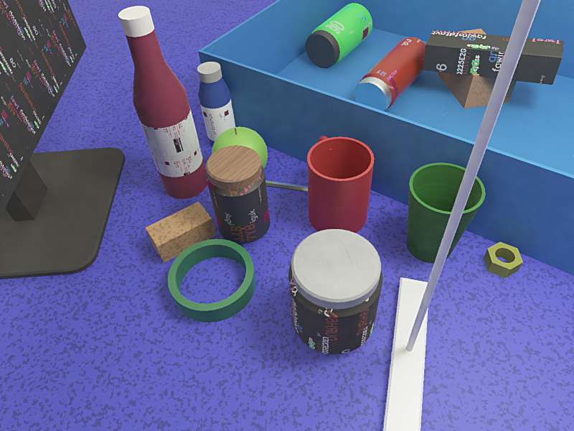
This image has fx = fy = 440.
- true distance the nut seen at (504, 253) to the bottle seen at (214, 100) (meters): 0.40
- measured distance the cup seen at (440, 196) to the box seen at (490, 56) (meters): 0.26
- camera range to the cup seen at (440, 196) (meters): 0.49
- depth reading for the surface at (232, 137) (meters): 0.56
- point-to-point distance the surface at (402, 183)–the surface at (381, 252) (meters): 0.09
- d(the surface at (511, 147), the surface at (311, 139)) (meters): 0.28
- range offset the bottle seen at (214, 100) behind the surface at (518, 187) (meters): 0.14
